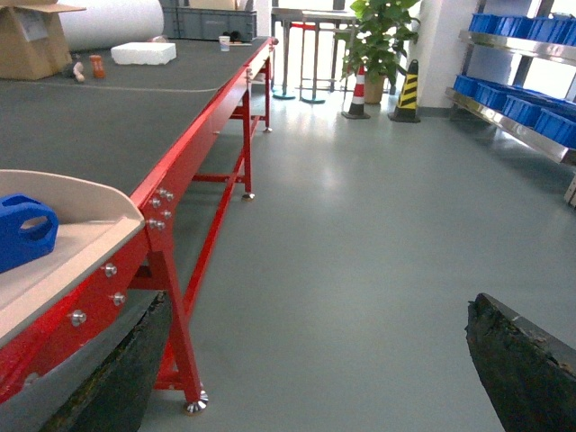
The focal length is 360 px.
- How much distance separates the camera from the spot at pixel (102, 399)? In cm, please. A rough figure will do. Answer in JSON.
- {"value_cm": 7}
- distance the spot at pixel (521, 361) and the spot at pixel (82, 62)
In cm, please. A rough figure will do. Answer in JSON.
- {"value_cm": 214}
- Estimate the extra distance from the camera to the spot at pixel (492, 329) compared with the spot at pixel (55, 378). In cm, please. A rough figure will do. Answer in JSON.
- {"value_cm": 2}
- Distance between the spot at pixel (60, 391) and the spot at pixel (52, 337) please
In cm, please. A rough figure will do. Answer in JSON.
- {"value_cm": 40}
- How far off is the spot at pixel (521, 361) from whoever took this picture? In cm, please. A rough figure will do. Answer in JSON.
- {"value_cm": 8}
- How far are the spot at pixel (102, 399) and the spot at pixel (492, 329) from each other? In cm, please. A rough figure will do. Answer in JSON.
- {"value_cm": 9}
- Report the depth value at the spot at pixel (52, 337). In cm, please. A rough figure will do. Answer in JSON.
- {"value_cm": 39}
